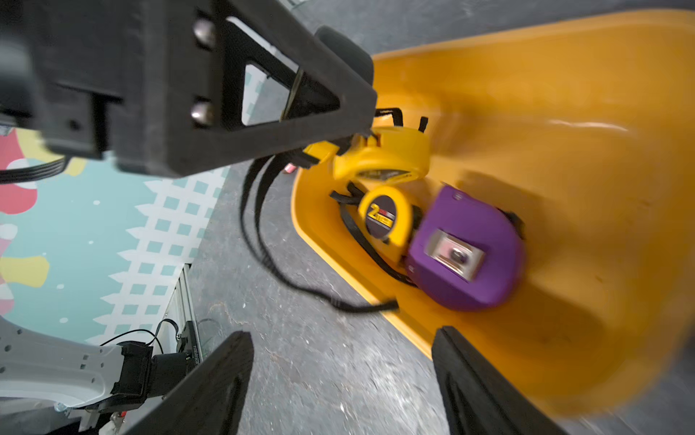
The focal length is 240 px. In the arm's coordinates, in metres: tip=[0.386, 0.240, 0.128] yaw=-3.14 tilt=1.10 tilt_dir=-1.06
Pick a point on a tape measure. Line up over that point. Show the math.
Tape measure: at (389, 215)
Where the gripper would land: (418, 344)
Gap right in the picture ~ -0.028 m
Gap up in the picture ~ 0.090 m
Picture right, in the arm's axes = (cos(yaw), sin(yaw)) = (cos(-3.14), sin(-3.14)) = (-1.000, -0.002)
Picture up, in the arm's axes = (-sin(yaw), cos(yaw)) = (0.002, -1.000)
Move = gap right * picture right + gap up * picture up = -0.028 * (-1.000, -0.002) + 0.090 * (0.002, -1.000) = (0.028, -0.090) m
Goal = tip + move = (0.386, 0.240) + (0.028, -0.090) = (0.414, 0.150) m
Length of the move = sqrt(0.028**2 + (-0.090)**2) = 0.094 m
Lined up to begin with (within 0.02 m)? 0.094 >= 0.02, so no
